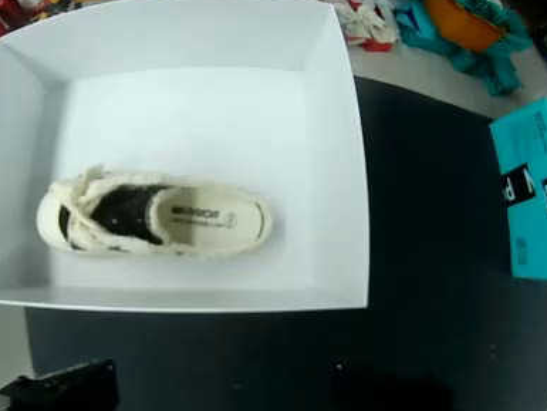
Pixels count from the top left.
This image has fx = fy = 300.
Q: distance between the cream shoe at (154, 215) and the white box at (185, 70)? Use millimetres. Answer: 229
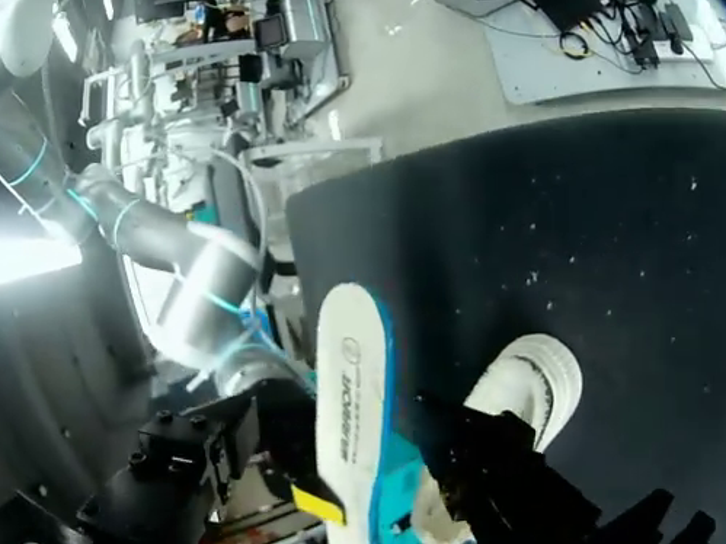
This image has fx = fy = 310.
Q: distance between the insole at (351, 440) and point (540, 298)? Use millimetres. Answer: 167
